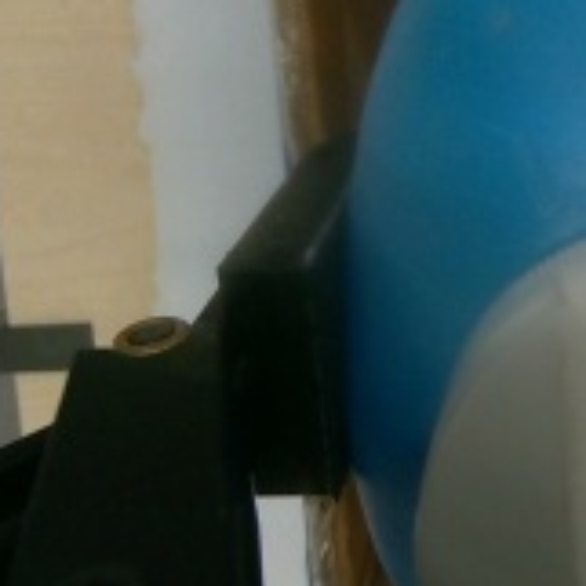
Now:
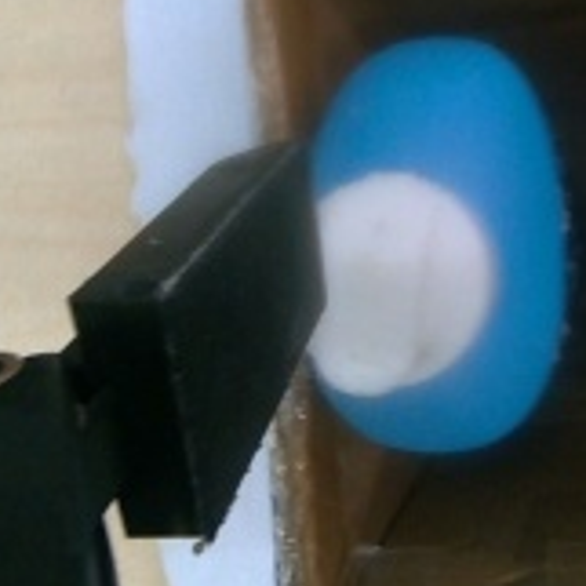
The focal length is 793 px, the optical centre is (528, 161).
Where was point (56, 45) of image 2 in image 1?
out of view
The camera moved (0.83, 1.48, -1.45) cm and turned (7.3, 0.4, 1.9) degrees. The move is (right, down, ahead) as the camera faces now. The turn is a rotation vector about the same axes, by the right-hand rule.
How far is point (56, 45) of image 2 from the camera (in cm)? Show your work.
In image 1: out of view, so can't triangulate
Depth ≈ 35.2 cm
